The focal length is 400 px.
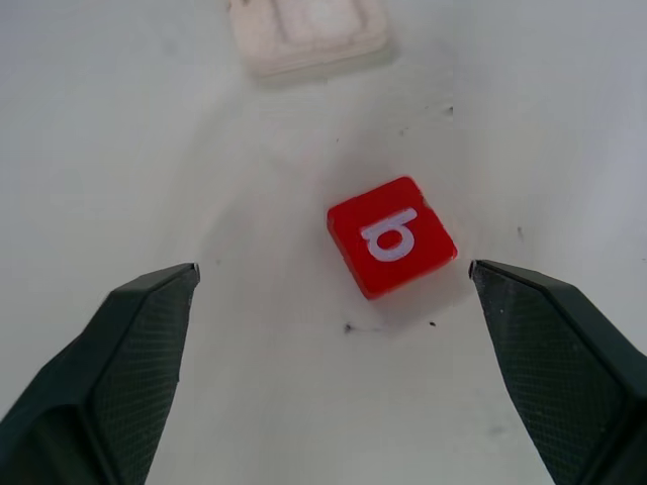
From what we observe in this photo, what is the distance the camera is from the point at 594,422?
6.1 centimetres

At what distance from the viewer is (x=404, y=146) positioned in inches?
6.38

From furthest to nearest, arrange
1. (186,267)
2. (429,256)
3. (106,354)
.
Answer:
(429,256)
(186,267)
(106,354)

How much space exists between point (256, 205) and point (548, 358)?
0.366 feet

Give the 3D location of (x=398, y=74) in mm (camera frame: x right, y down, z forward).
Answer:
(35, -74, 174)

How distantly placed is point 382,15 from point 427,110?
0.178 ft

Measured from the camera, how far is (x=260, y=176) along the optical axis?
0.523 ft

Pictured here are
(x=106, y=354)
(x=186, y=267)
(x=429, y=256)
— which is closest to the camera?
(x=106, y=354)

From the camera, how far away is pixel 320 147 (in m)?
0.164

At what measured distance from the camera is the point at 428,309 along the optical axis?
138mm

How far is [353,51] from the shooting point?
0.582 feet

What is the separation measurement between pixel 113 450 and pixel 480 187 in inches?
5.62

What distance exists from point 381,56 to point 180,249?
0.120 metres

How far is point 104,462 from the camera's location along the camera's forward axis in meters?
0.060

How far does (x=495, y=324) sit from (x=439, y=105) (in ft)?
0.356

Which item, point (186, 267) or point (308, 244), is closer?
point (186, 267)

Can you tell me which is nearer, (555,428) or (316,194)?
(555,428)

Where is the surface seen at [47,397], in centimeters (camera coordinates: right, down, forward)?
(-3.9, 2.2, 5.7)

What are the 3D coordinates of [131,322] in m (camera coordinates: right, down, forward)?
(-0.031, 0.014, 0.067)

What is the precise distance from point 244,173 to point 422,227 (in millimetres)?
73

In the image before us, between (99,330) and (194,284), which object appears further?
(194,284)

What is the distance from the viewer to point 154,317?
0.075 m

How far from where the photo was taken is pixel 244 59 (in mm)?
178
